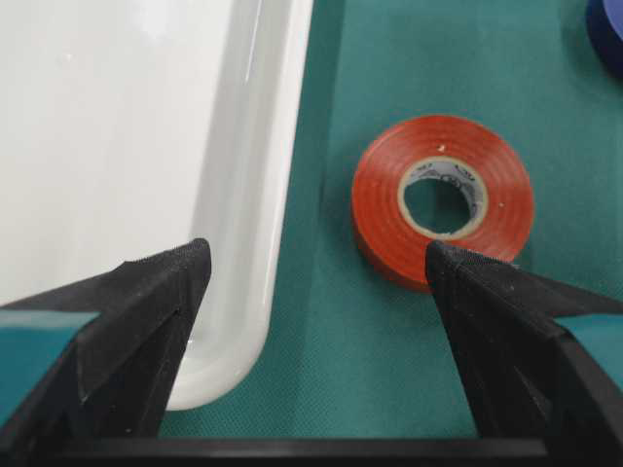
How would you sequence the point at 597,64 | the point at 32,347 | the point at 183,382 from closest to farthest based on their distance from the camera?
1. the point at 32,347
2. the point at 183,382
3. the point at 597,64

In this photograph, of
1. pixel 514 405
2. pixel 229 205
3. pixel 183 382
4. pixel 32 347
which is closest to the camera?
pixel 32 347

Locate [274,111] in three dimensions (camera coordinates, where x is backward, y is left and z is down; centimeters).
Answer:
(-23.4, 1.0, -4.5)

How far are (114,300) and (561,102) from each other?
0.796ft

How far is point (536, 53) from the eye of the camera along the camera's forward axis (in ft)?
0.963

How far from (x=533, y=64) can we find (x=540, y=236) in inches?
3.36

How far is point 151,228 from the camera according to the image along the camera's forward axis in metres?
0.263

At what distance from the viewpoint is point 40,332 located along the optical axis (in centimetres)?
9.8

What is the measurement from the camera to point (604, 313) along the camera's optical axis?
0.329ft

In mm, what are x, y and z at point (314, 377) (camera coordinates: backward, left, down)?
(-246, -5, 59)

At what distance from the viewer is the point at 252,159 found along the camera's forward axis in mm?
246

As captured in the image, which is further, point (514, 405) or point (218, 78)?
point (218, 78)

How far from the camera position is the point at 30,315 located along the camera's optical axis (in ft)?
0.340

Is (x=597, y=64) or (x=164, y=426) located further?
(x=597, y=64)

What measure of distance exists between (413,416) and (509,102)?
0.148 meters

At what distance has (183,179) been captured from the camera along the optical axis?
270mm

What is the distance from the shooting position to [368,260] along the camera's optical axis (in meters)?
0.258

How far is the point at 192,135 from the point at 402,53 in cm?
10.6

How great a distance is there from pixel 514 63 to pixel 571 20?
0.129 feet

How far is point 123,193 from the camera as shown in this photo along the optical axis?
26.7 cm

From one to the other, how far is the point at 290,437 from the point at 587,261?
0.475 ft

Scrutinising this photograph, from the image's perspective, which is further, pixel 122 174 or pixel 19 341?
pixel 122 174

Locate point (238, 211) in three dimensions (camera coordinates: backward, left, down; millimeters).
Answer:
(-249, 25, -7)
